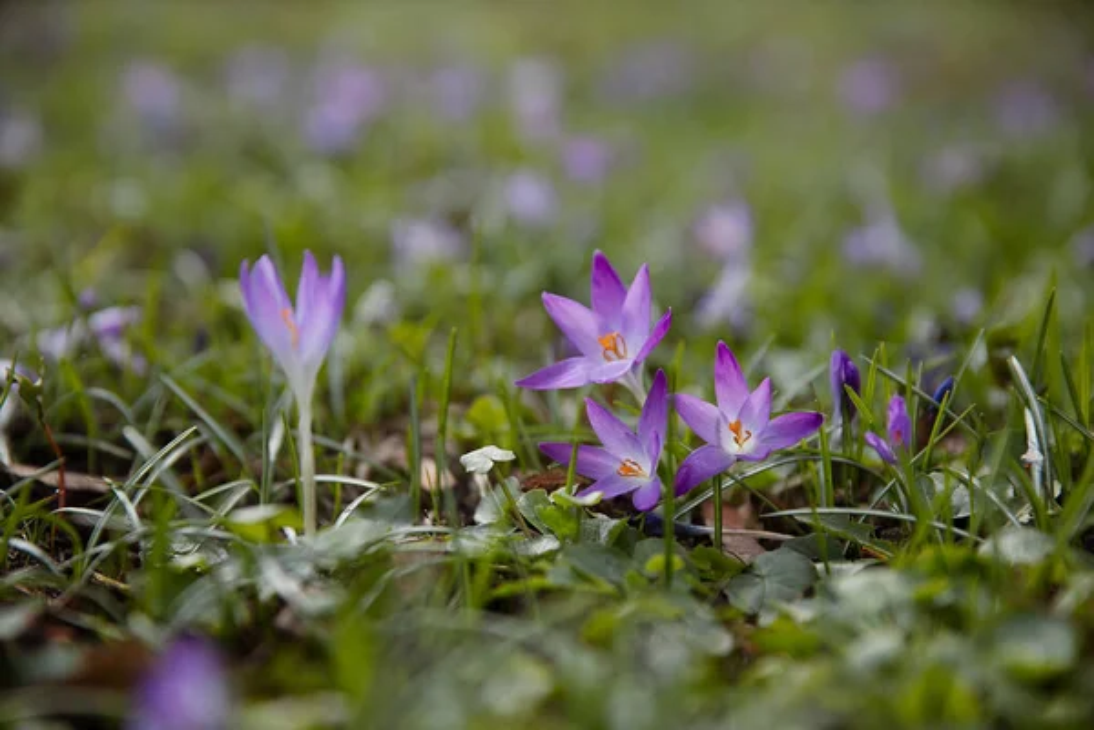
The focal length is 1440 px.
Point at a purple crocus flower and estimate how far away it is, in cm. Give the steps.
Position in the image: (602, 331)
Endpoints: (546, 389), (648, 267)
Size in pixels = √((648 - 546)² + (389 - 267)²) = 159 px
Physical size ≈ 5.6 cm
Depth = focal length × physical size / size in pixels = 1440 × 5.6 / 159 = 50.7 cm
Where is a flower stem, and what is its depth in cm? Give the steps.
Position in the image: (307, 466)
Endpoints: (303, 400), (310, 535)
Size in pixels = √((310 - 303)² + (535 - 400)²) = 135 px
Physical size ≈ 4.6 cm
Depth = focal length × physical size / size in pixels = 1440 × 4.6 / 135 = 49.1 cm
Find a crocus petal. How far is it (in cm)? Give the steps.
Position in the image: (319, 311)
Endpoints: (310, 369), (336, 256)
Size in pixels = √((336 - 310)² + (369 - 256)²) = 116 px
Physical size ≈ 3.9 cm
Depth = focal length × physical size / size in pixels = 1440 × 3.9 / 116 = 48.4 cm
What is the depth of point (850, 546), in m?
0.523
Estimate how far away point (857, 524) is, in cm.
50.7
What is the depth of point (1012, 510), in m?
0.514
